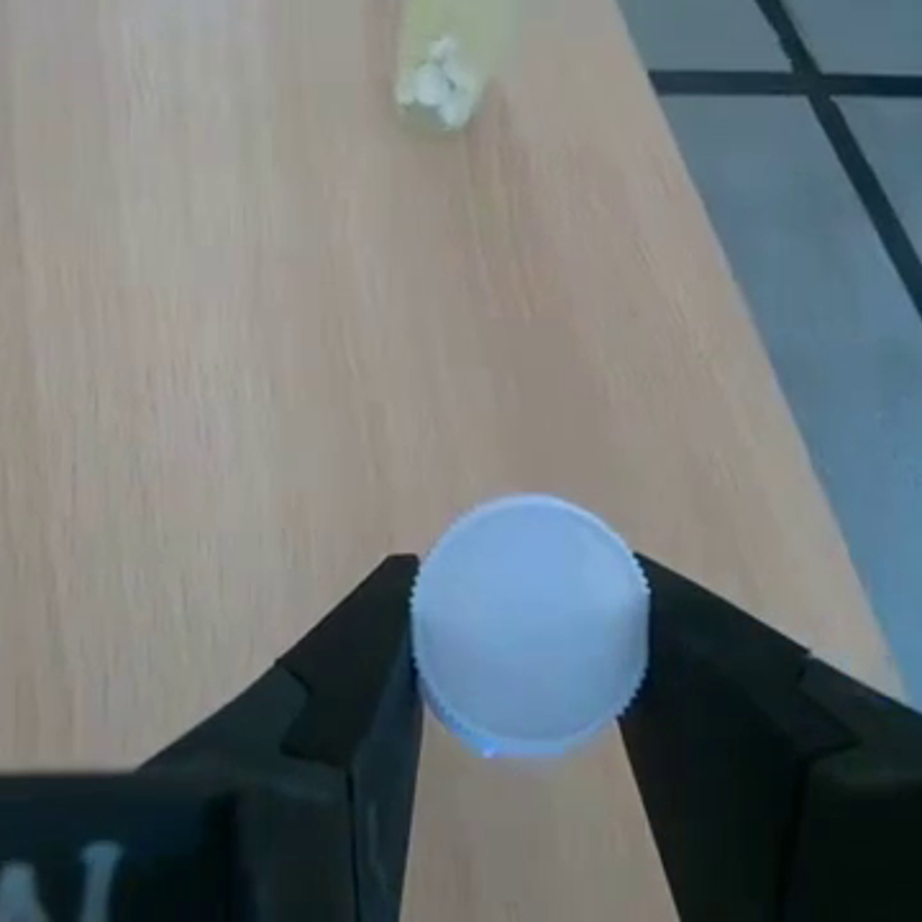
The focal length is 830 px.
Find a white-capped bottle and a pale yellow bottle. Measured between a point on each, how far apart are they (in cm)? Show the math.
White-capped bottle: pixel (528, 628), depth: about 9.0 cm
Pale yellow bottle: pixel (441, 72), depth: about 21.4 cm
Gap in the image plane: about 11.8 cm
Depth gap = 21.4 - 9.0 = 12.4 cm
Total distance = sqrt(gap in the image plane^2 + depth gap^2) = sqrt(11.8^2 + 12.4^2) = 17.1 cm
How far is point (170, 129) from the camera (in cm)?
20.2
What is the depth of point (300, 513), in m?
0.169
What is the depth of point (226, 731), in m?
0.062
